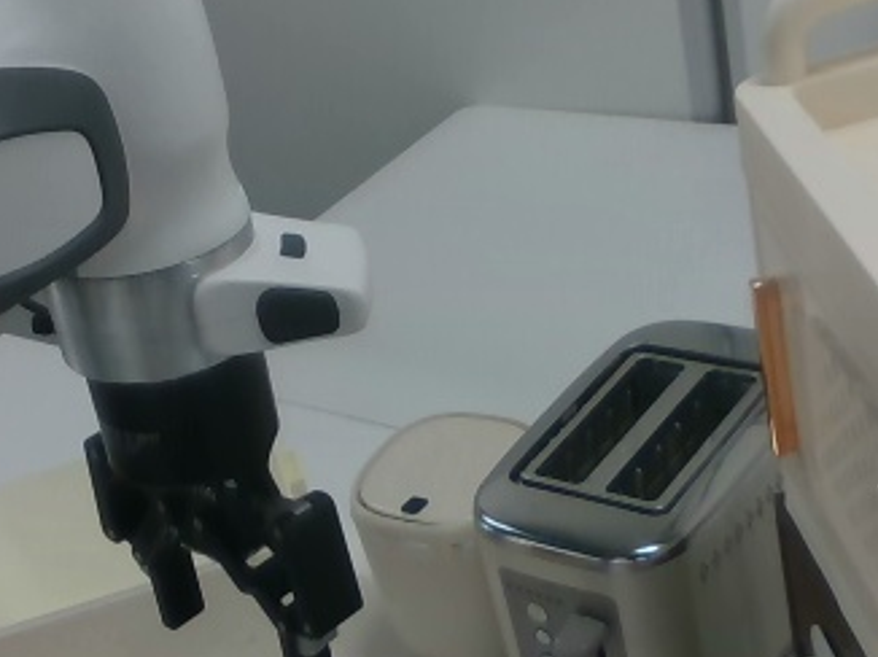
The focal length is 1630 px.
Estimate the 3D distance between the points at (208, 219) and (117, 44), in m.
0.078
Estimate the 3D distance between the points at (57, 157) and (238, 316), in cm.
10.8
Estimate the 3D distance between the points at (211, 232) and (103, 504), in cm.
19.3
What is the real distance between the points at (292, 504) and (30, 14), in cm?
22.6
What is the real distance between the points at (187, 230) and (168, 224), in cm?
0.8
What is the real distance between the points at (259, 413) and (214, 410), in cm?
2.5
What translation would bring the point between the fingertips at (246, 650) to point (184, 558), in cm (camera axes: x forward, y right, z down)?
1.6, -3.1, -4.1
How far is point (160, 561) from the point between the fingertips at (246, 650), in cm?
5.8
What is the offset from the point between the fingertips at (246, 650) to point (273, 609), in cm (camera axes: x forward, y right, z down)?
-6.2, 1.8, -2.6
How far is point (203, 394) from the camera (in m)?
0.654
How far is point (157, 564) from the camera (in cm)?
77.0
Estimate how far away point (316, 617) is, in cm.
68.1
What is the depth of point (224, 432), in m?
0.667
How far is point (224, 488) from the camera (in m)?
0.687
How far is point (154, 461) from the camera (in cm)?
66.8
